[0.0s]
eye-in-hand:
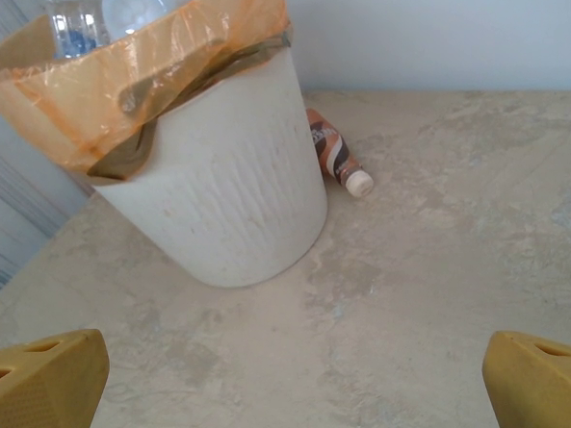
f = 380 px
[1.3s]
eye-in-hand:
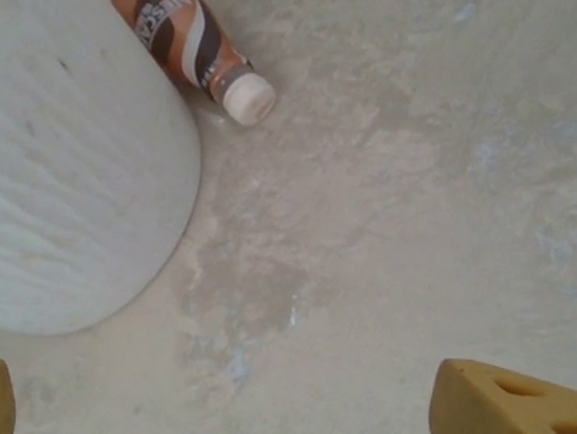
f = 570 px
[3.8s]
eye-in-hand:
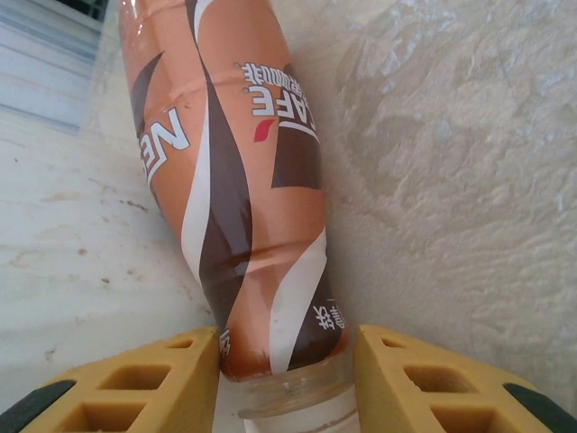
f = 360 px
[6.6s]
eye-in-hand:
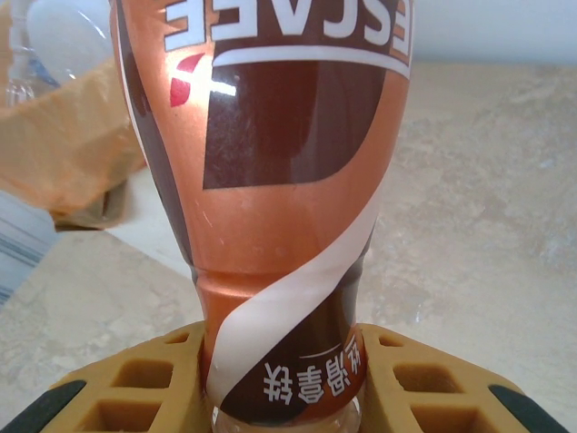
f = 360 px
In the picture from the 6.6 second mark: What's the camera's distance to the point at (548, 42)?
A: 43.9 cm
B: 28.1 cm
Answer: A
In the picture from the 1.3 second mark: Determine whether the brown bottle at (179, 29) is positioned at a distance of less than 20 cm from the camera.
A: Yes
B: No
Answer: B
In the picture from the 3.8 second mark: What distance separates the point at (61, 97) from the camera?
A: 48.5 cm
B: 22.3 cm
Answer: A
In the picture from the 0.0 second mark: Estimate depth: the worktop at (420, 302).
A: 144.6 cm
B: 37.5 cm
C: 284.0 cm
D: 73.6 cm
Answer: B
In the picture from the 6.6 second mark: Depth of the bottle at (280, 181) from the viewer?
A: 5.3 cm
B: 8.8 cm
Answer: A
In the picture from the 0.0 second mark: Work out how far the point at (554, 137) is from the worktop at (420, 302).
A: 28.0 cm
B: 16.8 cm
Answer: A
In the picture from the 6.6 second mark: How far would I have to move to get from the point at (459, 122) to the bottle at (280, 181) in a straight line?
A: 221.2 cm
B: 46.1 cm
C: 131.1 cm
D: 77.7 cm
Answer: B
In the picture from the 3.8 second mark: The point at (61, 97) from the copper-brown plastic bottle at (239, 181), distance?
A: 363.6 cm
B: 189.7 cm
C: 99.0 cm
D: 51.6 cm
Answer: D
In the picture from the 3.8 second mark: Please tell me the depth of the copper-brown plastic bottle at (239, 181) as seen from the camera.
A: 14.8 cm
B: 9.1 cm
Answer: B
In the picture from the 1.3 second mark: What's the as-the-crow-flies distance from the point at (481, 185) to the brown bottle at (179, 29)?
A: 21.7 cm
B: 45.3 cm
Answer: A
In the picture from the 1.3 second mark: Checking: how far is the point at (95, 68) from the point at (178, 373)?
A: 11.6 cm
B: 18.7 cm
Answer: B
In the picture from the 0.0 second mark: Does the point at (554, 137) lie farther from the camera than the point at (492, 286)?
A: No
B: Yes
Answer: B
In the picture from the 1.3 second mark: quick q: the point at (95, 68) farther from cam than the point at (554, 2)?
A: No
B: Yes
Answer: A
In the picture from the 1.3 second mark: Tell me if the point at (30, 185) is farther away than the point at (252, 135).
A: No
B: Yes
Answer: A
